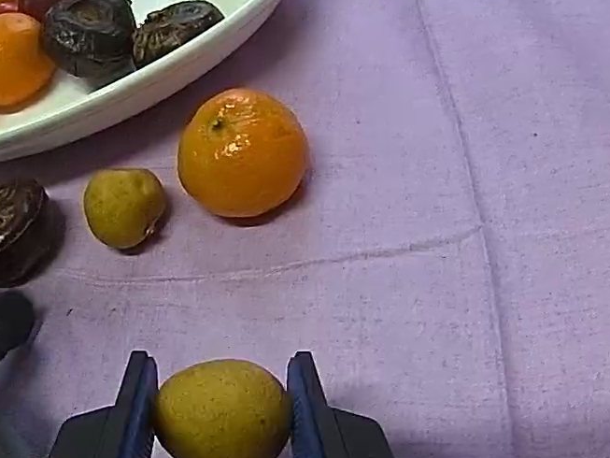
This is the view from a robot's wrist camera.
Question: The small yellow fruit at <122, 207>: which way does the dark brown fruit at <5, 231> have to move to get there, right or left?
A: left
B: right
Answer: B

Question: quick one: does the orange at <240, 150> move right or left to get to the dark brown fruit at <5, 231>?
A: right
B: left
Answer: B

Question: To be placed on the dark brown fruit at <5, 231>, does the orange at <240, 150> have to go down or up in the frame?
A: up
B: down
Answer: B

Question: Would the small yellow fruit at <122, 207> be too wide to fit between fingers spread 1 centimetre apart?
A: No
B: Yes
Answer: B

